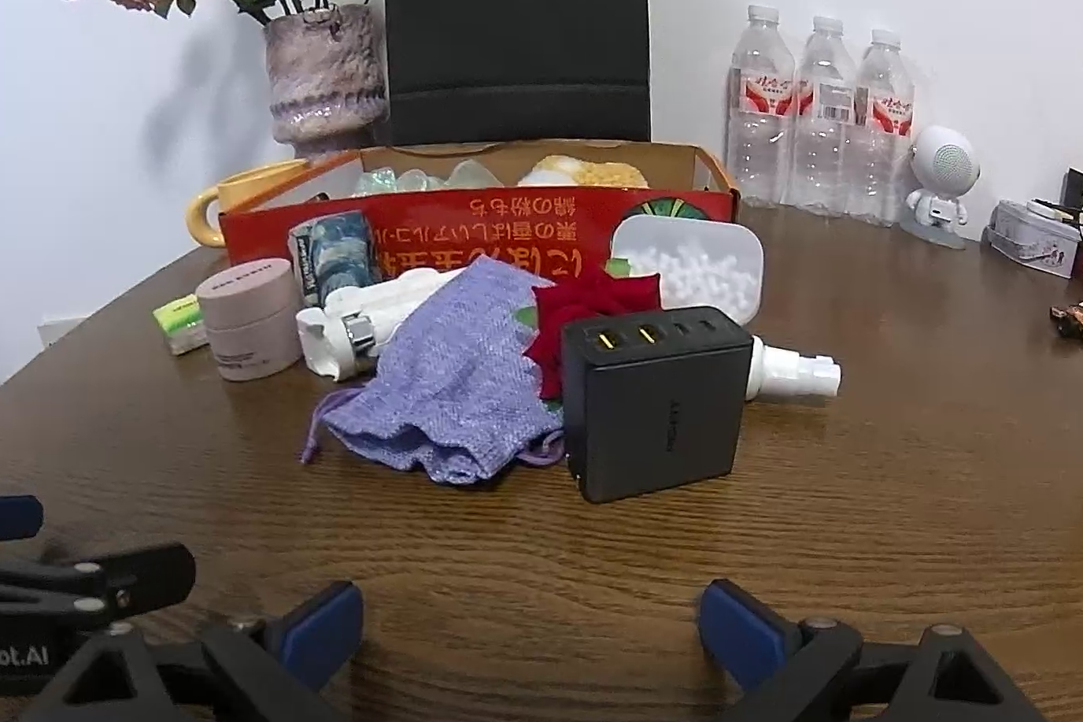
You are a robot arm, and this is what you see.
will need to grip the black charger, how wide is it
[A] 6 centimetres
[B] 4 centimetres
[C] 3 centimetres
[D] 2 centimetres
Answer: A
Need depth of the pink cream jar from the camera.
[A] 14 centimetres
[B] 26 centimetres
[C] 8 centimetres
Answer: B
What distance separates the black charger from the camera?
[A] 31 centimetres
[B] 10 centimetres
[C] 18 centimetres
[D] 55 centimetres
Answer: C
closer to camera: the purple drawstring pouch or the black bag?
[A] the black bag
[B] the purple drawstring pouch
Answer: B
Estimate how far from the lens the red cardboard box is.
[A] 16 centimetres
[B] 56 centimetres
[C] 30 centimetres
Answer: C
